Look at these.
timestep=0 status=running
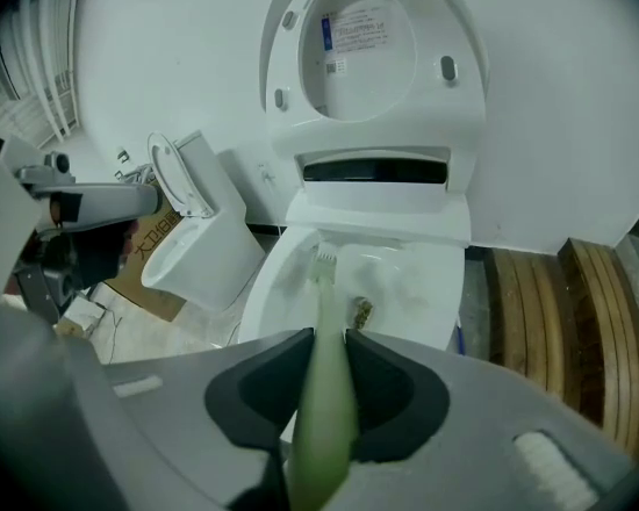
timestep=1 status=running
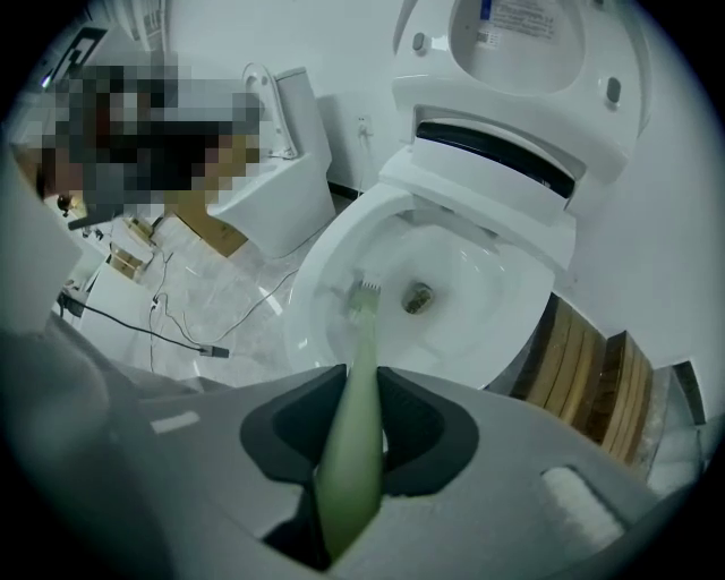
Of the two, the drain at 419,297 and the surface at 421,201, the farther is the drain at 419,297.
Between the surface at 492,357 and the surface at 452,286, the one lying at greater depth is the surface at 452,286.
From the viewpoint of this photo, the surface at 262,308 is twenty-nine inches away.
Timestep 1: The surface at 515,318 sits eight inches from the camera.
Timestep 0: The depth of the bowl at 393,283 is sixteen inches.
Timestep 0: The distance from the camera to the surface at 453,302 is nine inches.
